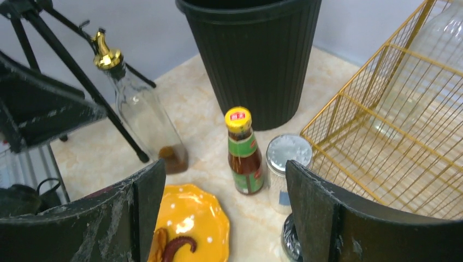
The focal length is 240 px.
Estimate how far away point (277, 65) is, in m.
0.36
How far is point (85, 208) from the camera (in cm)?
7.5
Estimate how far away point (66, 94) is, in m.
0.23
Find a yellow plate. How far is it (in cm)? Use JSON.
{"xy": [191, 216], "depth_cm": 40.9}
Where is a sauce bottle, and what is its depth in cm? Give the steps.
Pixel: (245, 156)
Edges: (229, 152), (258, 148)
Size in pixels = sqrt((258 - 229)^2 + (152 - 148)^2) = 29 px
Actual size: about 4.2 cm
Depth = focal length * actual size / size in pixels = 240 * 4.2 / 29 = 34.8 cm
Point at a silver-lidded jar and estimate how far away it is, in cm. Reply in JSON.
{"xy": [290, 147], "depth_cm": 30.1}
